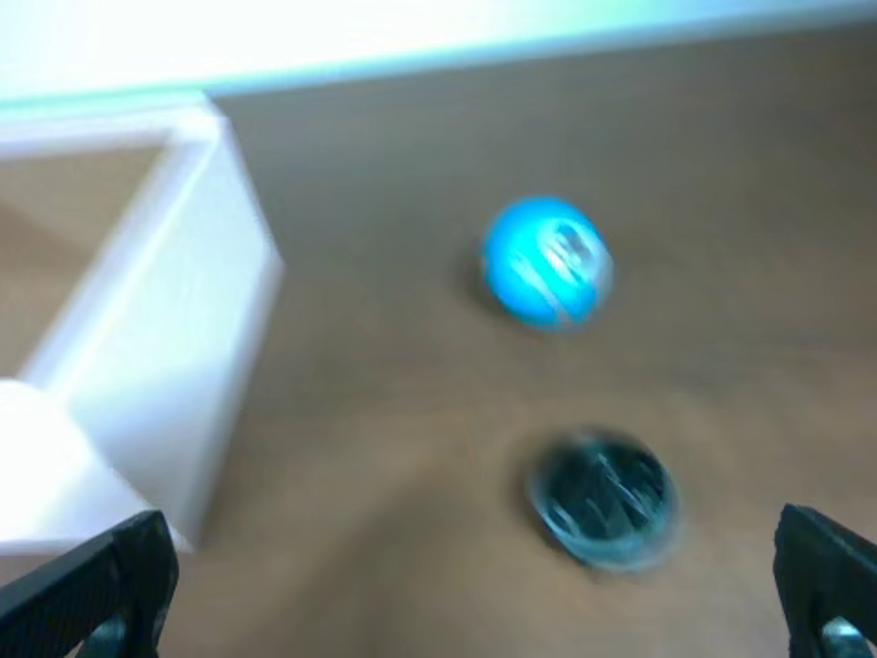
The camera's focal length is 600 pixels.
Test: the dark disc width greater than 9.7 cm?
No
What distance separates the dark disc from the camera (cm)? Answer in a sentence.
The distance between the lens and the dark disc is 21.9 cm.
